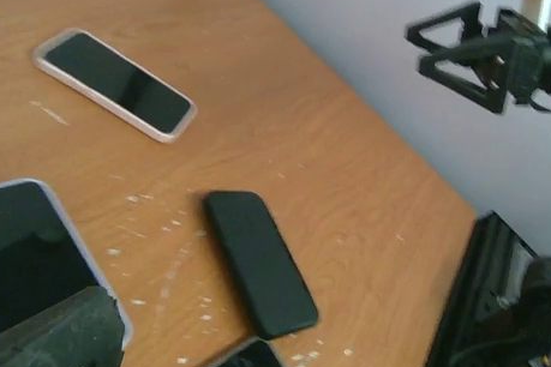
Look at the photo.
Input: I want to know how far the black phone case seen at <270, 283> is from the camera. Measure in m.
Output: It's about 0.430 metres away.
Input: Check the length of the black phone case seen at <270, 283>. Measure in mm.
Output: About 147 millimetres, I think.
